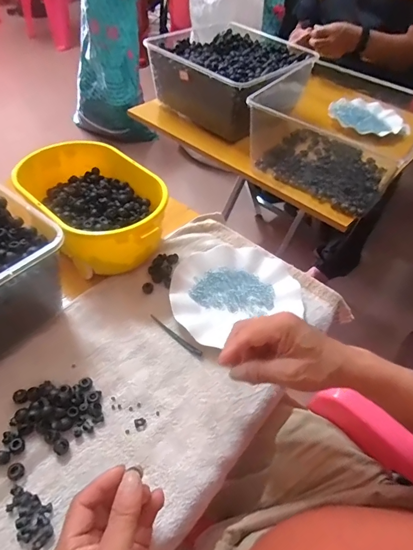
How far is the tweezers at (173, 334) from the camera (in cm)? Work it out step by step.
Edges: (150, 316), (202, 355)
True span parallel to the image plane ≈ 8.6 cm
Apparent span = √((202 − 150)² + (355 − 316)²) = 65 px
Focal length ≈ 370 px
Distance = focal length × true span ÷ apparent span = 370 × 8.6 ÷ 65 = 49.0 cm
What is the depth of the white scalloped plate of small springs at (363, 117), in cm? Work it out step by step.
Edges: (327, 109), (409, 126)
True span parallel to the image plane ≈ 21.4 cm
Apparent span = √((409 − 327)² + (126 − 109)²) = 84 px
Distance = focal length × true span ÷ apparent span = 370 × 21.4 ÷ 84 = 94.3 cm
